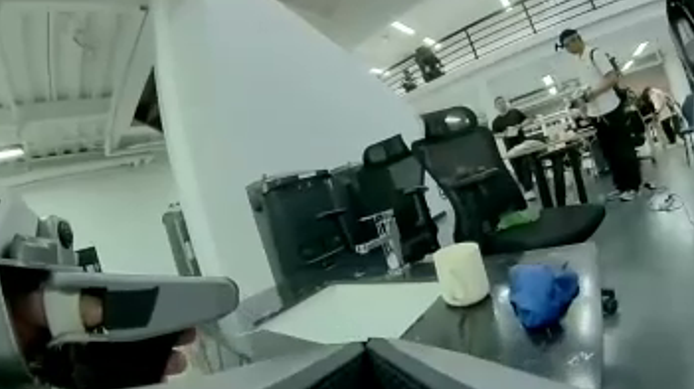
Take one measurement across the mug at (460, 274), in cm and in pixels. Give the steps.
Physical size ~ 8.5 cm
Opposite edges: (438, 279), (485, 270)
Size in pixels = sqrt((485 - 438)**2 + (279 - 270)**2) = 48 px
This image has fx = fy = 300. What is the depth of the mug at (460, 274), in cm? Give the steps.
Distance from the camera = focal length * physical size / size in pixels = 300 * 8.5 / 48 = 53.1 cm
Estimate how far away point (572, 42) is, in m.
2.410
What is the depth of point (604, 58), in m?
2.258
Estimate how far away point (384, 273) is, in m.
0.860
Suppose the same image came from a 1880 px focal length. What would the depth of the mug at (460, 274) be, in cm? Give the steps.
Distance from the camera = focal length * physical size / size in pixels = 1880 * 8.5 / 48 = 332.9 cm
